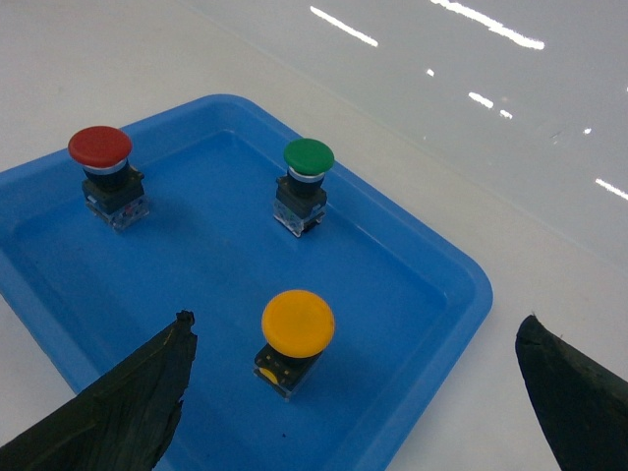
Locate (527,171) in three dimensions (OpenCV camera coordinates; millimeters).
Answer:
(232, -70, 422)

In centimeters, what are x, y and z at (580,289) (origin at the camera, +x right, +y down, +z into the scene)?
(25.3, 5.2, 36.5)

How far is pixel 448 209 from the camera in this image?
40.4 centimetres

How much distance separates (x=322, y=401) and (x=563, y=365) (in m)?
0.197

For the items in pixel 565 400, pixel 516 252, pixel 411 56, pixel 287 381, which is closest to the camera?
pixel 565 400

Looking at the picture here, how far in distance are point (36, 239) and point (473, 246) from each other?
37.1 cm

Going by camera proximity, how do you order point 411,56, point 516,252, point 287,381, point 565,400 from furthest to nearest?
point 411,56 > point 516,252 > point 287,381 > point 565,400

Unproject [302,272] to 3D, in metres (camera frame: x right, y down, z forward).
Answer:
(-0.010, 0.030, 0.316)

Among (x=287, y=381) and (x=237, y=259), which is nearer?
(x=287, y=381)

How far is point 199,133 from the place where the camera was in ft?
1.292

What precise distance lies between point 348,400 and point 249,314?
92mm

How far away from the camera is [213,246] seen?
317 mm

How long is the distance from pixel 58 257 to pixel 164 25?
1.334 feet

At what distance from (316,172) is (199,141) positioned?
168mm

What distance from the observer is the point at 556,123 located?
39.8cm

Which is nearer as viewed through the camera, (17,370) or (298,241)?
(17,370)

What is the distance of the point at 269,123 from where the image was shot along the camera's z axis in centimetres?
38.8

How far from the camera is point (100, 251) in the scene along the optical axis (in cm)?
29.5

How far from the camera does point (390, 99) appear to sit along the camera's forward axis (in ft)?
1.579

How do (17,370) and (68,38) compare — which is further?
(68,38)

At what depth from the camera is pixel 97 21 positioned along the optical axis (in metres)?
0.525

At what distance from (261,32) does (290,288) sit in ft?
1.366

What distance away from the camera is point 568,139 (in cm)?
39.6
